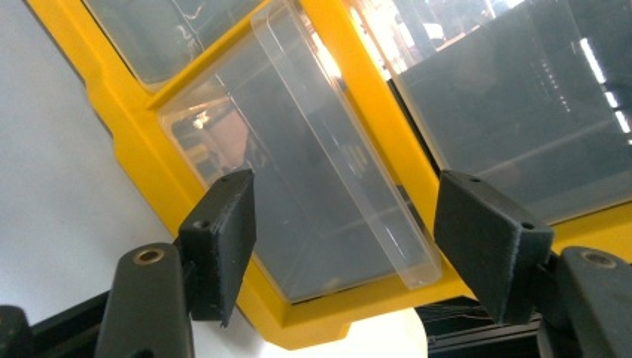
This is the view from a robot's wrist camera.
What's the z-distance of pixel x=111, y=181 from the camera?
0.142 m
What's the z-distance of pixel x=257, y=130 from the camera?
0.134 m
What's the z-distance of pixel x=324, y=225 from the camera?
0.141 m
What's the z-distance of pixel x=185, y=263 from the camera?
0.071 m
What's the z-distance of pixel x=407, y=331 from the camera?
0.347 m
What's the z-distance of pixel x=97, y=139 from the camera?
0.145 m
